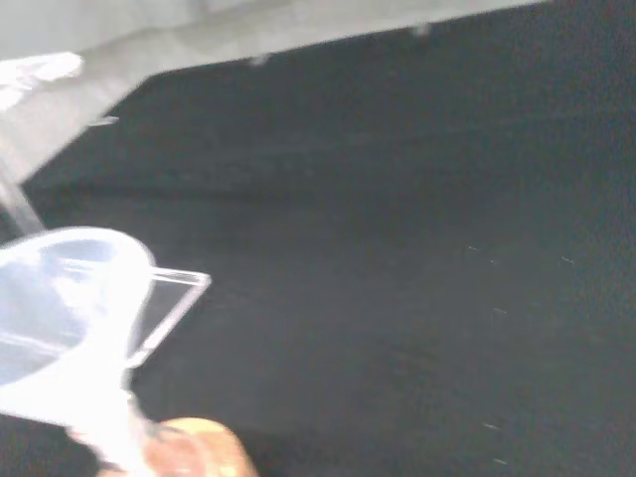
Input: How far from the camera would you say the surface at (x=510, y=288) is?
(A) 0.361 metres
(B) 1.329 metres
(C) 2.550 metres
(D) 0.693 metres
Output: (A) 0.361 metres
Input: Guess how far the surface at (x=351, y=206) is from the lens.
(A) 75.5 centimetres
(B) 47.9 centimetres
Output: (B) 47.9 centimetres
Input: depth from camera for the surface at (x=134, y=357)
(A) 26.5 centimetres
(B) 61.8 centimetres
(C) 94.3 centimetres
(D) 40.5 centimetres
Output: (D) 40.5 centimetres
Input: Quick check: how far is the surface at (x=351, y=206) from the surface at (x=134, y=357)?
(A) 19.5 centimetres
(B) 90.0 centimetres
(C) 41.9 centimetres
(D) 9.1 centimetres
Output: (A) 19.5 centimetres
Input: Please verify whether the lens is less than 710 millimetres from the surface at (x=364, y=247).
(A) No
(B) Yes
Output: (B) Yes
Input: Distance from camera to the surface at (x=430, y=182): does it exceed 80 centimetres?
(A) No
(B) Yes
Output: (A) No
